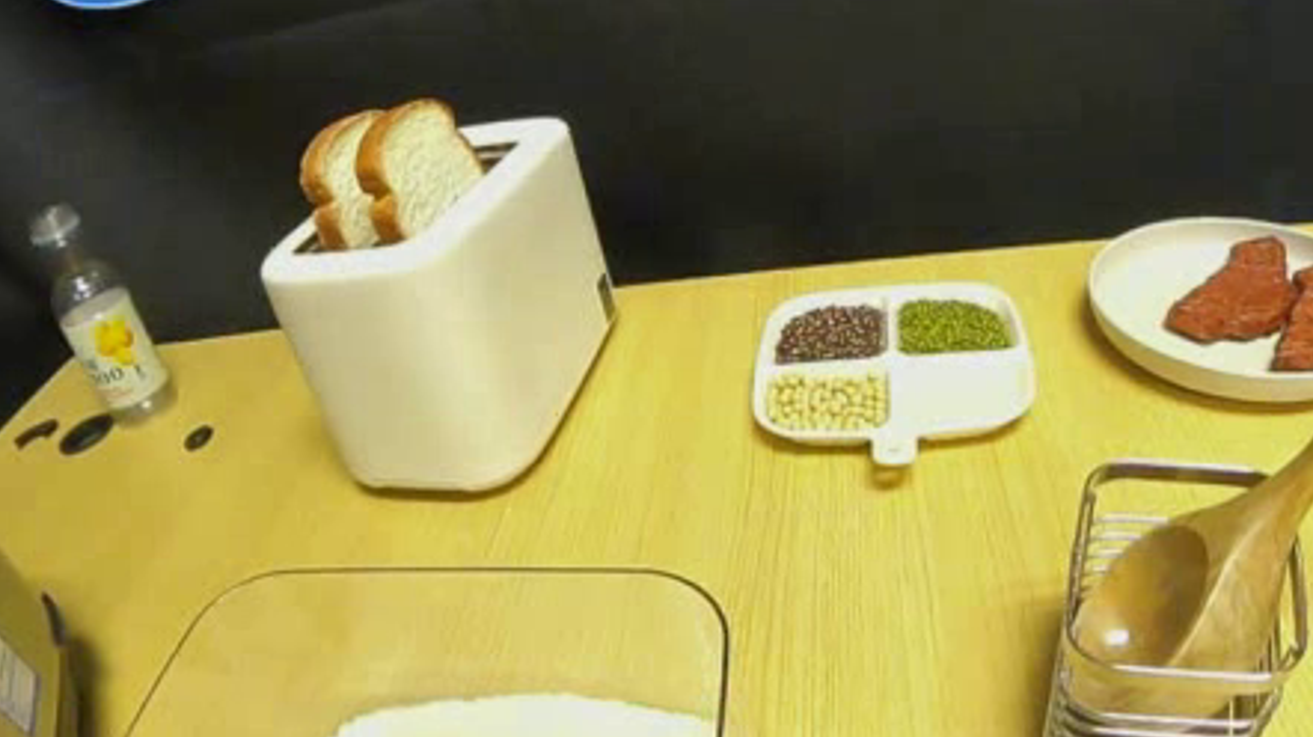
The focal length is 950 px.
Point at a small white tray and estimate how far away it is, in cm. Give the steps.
Position in the image: (960, 393)
Edge pixels: (750, 375), (1035, 375)
Span in the image = 1035 - 750 = 285 px
Physical span ≈ 16.6 cm
Depth = focal length × physical span / span in the image = 950 × 16.6 / 285 = 55.3 cm
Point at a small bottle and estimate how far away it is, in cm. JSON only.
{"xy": [102, 325], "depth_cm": 58.0}
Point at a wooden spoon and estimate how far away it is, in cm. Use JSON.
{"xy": [1186, 592], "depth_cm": 27.8}
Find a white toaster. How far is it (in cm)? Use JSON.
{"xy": [447, 325], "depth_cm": 45.2}
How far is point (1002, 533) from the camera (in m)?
0.436
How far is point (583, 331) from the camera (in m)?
0.599
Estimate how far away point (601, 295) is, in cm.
62.6
